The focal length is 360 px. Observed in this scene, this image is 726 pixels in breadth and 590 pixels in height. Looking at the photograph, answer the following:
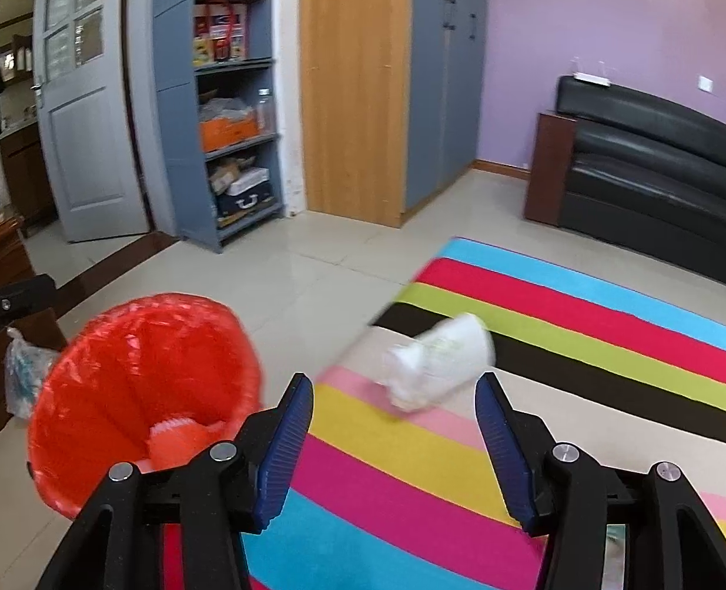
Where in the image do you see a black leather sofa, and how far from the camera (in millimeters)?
(678, 169), 1285 millimeters

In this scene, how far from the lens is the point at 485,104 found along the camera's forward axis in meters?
2.061

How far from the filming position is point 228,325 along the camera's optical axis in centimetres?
33.7

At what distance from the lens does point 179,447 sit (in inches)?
12.92

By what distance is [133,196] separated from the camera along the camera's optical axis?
149.5cm

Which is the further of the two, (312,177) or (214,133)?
(312,177)

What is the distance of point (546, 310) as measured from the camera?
351 mm

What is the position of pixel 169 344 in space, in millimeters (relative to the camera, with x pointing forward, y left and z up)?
(382, 229, -58)

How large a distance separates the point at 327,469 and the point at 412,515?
64 millimetres

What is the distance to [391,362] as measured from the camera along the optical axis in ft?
0.825

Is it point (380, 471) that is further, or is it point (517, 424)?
point (380, 471)

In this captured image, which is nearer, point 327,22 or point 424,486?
point 424,486

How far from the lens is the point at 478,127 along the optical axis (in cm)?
215.2

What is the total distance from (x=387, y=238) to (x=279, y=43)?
37.47 inches

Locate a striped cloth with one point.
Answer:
(596, 327)

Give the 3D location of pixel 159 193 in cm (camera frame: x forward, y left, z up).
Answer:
(143.9, 94.6, 46.1)

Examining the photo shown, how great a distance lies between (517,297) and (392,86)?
44.80 inches

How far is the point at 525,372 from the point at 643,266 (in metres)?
1.485

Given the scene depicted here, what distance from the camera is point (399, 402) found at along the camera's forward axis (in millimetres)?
252
